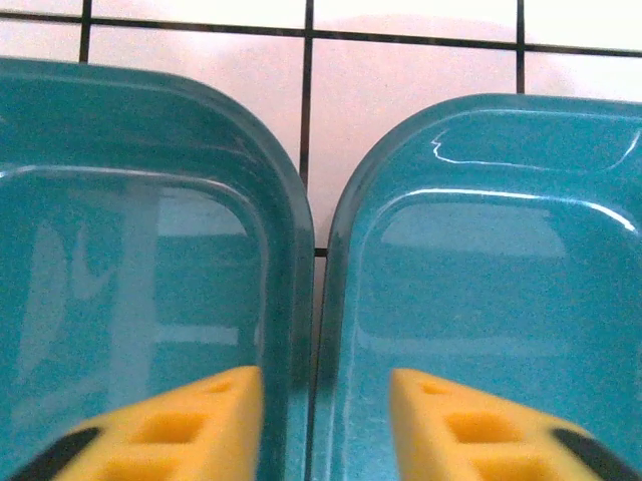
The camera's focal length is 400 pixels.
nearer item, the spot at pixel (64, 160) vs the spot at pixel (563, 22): The spot at pixel (64, 160).
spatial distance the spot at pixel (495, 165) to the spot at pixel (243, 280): 11.2 cm.
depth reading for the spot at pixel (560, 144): 13.3 cm.
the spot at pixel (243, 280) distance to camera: 16.9 cm.
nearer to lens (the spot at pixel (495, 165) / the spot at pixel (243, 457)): The spot at pixel (243, 457).
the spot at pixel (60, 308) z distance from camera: 16.6 cm.
